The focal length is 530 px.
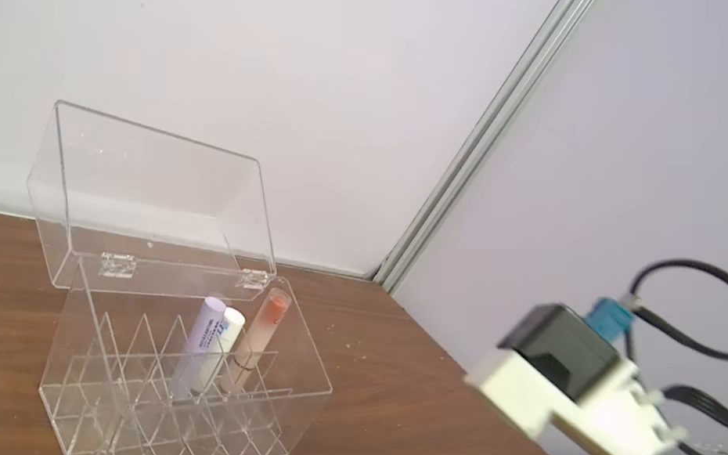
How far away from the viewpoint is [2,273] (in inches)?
14.75

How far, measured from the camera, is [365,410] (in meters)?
0.530

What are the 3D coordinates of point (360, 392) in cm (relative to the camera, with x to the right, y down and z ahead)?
(-0.4, 16.4, 55.9)

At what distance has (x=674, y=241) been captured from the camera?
723 millimetres

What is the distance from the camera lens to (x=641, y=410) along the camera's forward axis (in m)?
0.246

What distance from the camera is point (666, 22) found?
0.782 metres

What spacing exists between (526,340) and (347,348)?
1.350ft

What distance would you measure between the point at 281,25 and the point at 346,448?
405 mm

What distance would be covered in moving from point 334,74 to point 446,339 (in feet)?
1.360

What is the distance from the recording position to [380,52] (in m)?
0.699

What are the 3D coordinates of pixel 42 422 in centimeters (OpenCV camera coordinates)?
(-20.0, 11.3, 28.2)

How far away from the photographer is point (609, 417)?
0.781ft

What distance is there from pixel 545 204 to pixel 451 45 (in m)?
0.232

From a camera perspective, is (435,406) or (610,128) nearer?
(435,406)

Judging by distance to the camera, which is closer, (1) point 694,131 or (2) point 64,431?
(2) point 64,431

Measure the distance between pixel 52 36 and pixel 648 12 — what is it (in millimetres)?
686

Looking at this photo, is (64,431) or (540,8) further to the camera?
(540,8)

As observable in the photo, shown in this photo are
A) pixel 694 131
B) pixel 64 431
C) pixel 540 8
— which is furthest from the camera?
pixel 540 8

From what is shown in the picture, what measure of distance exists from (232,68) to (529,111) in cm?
45.1

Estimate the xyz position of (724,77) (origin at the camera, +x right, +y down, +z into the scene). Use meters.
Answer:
(0.366, -0.138, 0.736)

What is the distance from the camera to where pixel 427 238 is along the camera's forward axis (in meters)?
0.908

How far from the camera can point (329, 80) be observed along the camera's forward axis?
0.669 m

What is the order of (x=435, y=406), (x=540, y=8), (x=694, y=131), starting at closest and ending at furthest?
(x=435, y=406) → (x=694, y=131) → (x=540, y=8)
